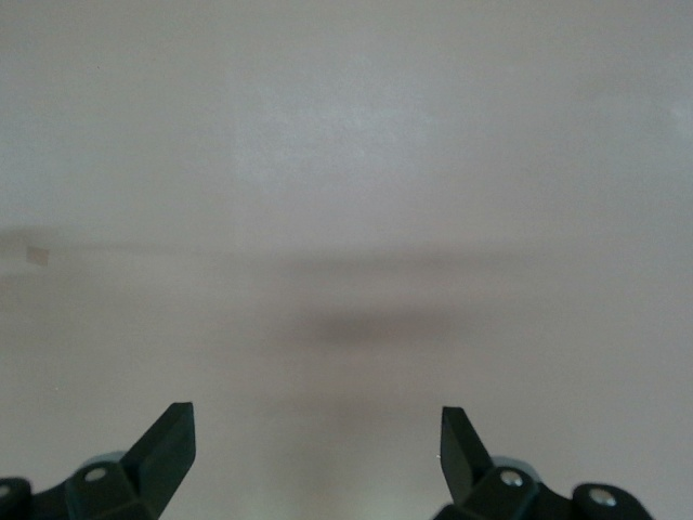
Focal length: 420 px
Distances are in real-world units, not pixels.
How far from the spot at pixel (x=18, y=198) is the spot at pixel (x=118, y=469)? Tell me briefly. Around 59.1 centimeters, point to point.
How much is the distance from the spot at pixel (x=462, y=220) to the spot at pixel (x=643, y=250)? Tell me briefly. Roughly 24.1 centimeters in a straight line.
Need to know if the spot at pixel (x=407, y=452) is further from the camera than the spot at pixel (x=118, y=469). yes
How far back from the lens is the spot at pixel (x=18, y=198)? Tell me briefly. Looks like 54.9 centimeters.
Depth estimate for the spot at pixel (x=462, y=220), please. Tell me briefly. 54.1 centimeters from the camera.
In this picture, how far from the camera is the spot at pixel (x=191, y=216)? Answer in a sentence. It's about 54.8 centimeters away.
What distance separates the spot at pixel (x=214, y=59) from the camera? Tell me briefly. 51.4 centimeters or so.
